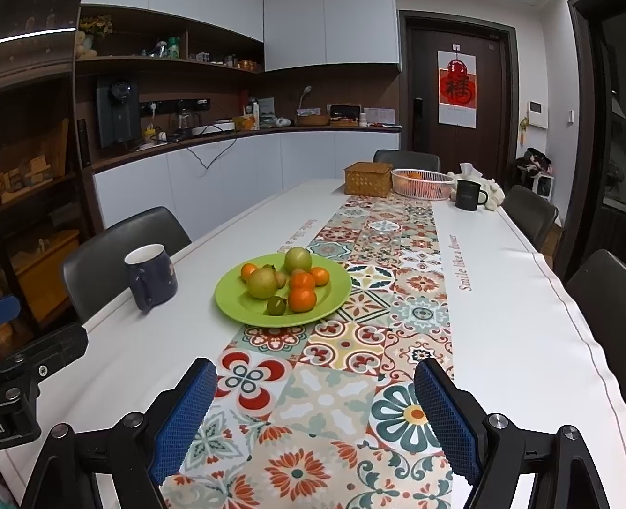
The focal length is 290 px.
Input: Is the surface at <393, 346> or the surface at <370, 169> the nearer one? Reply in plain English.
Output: Comparing the surface at <393, 346> and the surface at <370, 169>, the smaller distance from the camera belongs to the surface at <393, 346>.
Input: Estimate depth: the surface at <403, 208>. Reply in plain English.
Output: Along the camera's viewing axis, the surface at <403, 208> is 904 mm out.
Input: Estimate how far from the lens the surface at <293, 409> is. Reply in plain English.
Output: The distance between the camera and the surface at <293, 409> comes out to 270 mm.
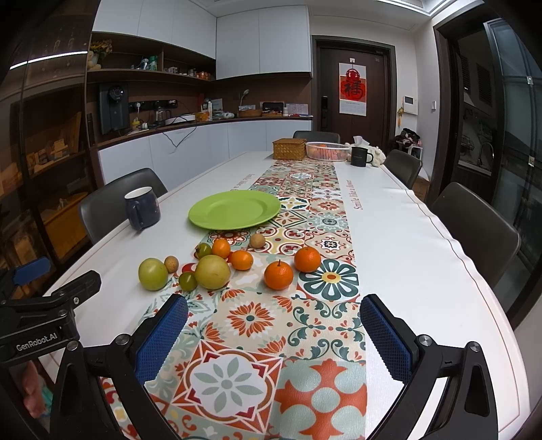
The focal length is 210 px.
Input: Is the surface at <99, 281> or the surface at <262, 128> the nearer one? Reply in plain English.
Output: Comparing the surface at <99, 281> and the surface at <262, 128>, the smaller distance from the camera belongs to the surface at <99, 281>.
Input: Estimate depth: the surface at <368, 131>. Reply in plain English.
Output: Along the camera's viewing axis, the surface at <368, 131> is 2151 mm out.
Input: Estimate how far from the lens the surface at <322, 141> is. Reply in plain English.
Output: The distance between the camera and the surface at <322, 141> comes out to 1416 mm.
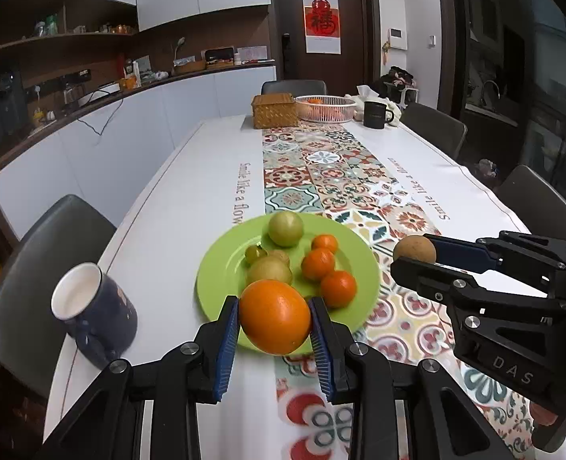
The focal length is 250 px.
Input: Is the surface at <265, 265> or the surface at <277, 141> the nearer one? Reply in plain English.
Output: Comparing the surface at <265, 265> and the surface at <277, 141>, the smaller distance from the camera belongs to the surface at <265, 265>.
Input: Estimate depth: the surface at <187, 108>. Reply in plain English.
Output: Along the camera's viewing axis, the surface at <187, 108> is 1668 mm out.
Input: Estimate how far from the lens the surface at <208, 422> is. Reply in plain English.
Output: The distance between the camera and the surface at <208, 422> comes out to 167 mm.
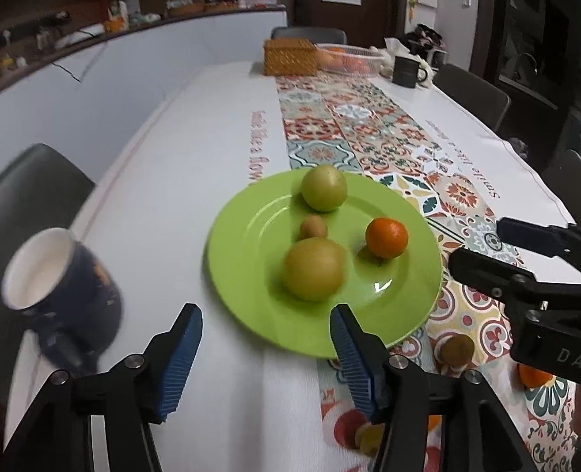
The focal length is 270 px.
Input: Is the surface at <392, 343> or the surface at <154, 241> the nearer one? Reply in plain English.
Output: Comparing the surface at <392, 343> and the surface at <154, 241>, the smaller distance from the camera belongs to the surface at <392, 343>.
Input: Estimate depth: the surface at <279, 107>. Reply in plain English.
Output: Along the camera's viewing axis, the surface at <279, 107> is 520 mm out.
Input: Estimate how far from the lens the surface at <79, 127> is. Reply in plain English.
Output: The distance between the camera and the surface at <79, 127> comes out to 775 mm.
